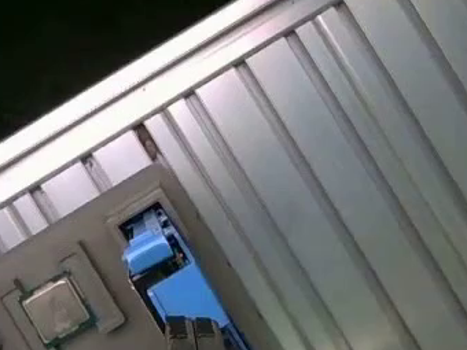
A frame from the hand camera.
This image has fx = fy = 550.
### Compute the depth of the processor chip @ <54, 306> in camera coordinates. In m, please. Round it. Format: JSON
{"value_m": 0.33}

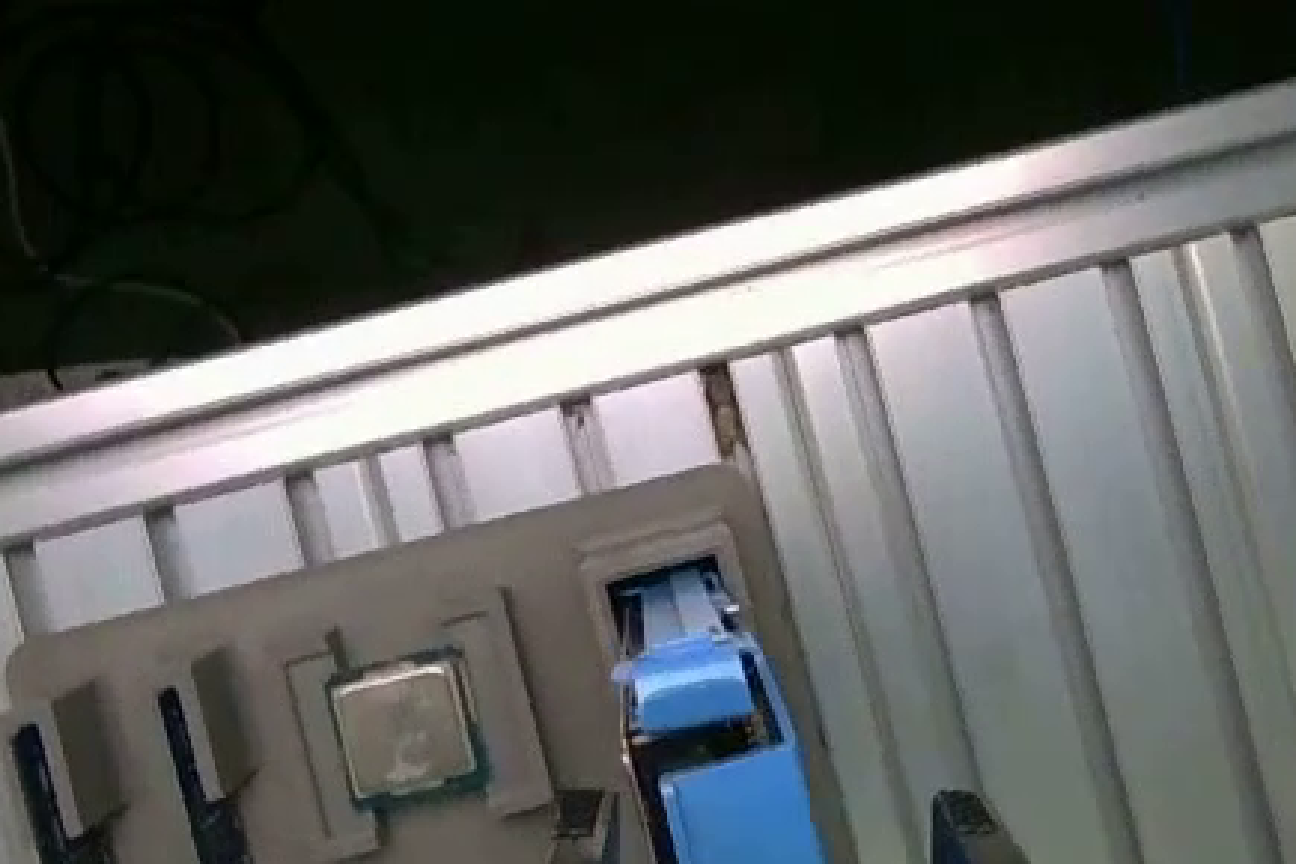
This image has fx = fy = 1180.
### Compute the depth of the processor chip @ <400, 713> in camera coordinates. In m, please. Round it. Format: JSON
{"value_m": 0.31}

